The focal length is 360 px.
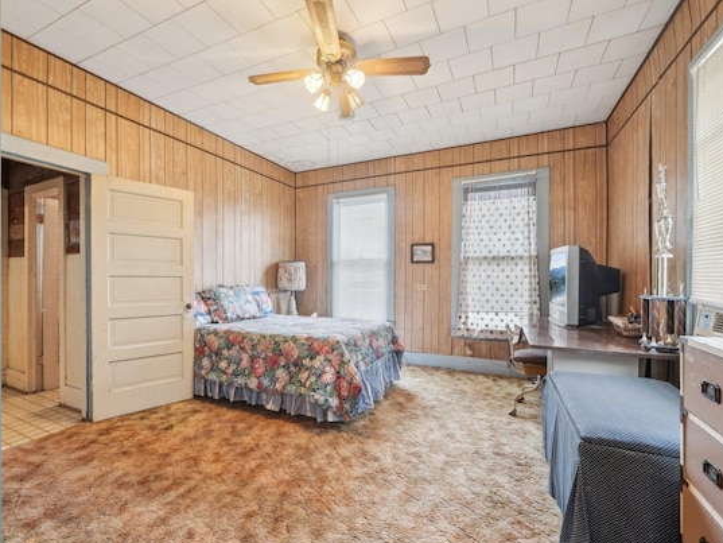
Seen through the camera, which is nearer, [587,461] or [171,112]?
[587,461]

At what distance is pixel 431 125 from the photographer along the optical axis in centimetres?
399

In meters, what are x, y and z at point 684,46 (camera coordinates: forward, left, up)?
(2.22, -1.90, 1.32)

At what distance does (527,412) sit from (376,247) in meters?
2.78

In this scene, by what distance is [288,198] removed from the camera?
543cm

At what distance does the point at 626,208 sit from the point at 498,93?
1544mm

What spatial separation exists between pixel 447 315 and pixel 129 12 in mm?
4191

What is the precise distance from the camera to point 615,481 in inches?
51.6

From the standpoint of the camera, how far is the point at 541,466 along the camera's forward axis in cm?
228

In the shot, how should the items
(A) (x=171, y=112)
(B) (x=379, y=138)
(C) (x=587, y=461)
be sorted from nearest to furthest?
(C) (x=587, y=461) < (A) (x=171, y=112) < (B) (x=379, y=138)

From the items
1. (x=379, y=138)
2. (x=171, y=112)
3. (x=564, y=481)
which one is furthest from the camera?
(x=379, y=138)

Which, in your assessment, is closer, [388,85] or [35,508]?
[35,508]

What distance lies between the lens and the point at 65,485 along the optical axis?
190 centimetres

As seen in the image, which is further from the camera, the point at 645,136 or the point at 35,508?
the point at 645,136

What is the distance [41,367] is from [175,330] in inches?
67.8

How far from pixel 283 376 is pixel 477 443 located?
5.17 ft

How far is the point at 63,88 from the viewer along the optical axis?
2682 millimetres

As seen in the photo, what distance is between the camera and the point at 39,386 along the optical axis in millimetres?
3534

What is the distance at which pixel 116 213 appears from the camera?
2.90 m

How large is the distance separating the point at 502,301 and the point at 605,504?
10.6 ft

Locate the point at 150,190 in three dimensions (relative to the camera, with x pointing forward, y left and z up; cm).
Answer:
(311, 191, 72)

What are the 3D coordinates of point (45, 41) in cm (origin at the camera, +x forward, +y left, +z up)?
(246, 228, 165)

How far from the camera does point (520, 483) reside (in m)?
2.10
